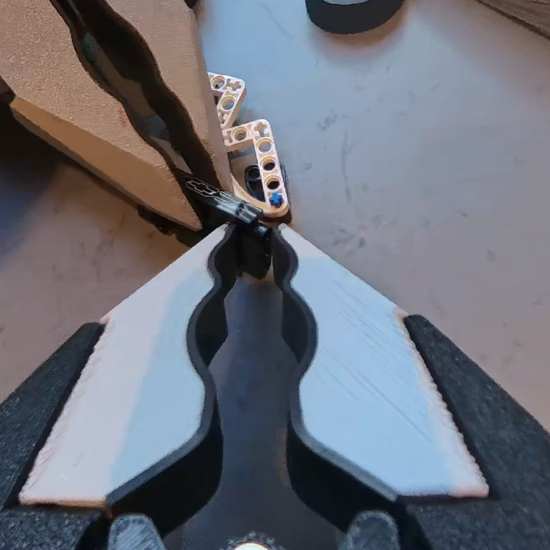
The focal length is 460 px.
**Depth to the spot at (284, 424), please. A rough figure will do. Don't use digits.**
six inches

**Depth to the spot at (81, 235), please. A rough figure will do. Don't use digits.**
seven inches

**Depth to the spot at (451, 434), please. A rough figure will do. Don't use digits.**
three inches

**Depth to the spot at (357, 42), please. A rough figure will do. Don't use digits.**
eight inches

**Depth to the spot at (510, 125), please. A rough figure will do. Don't use digits.**
seven inches

**Let me know whether the spot at (504, 507) is farther from the camera than 2 inches.**
yes

**From the spot at (510, 125), how far is the spot at (449, 509)? A rough figure will do. Don't use digits.**
six inches

**I need the actual distance from the spot at (357, 42) to the spot at (451, 434), not the on-screen one. A rough figure will do. Don't use digits.**
seven inches

